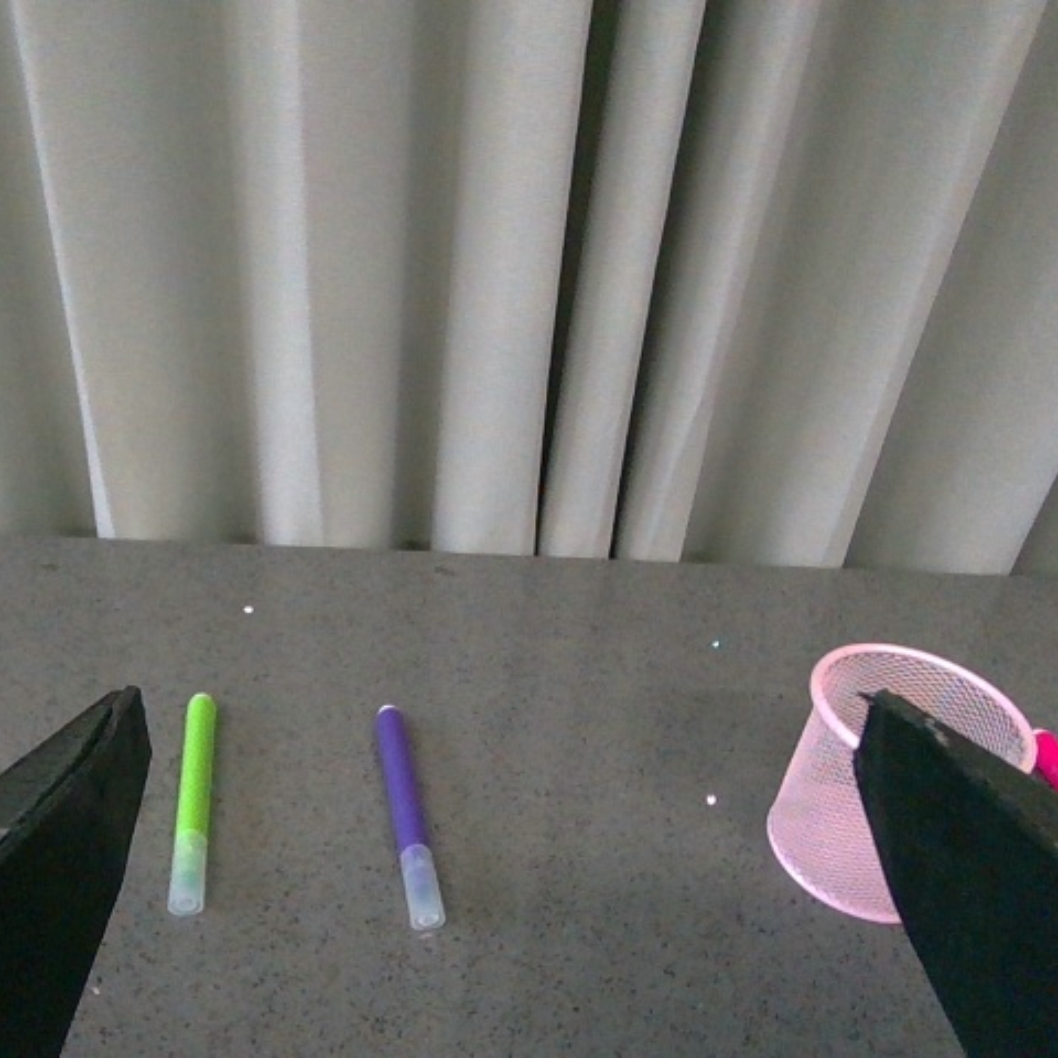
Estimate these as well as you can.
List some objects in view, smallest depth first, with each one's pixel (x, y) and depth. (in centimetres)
- purple marker: [426, 911], 38.9 cm
- green marker: [186, 895], 39.1 cm

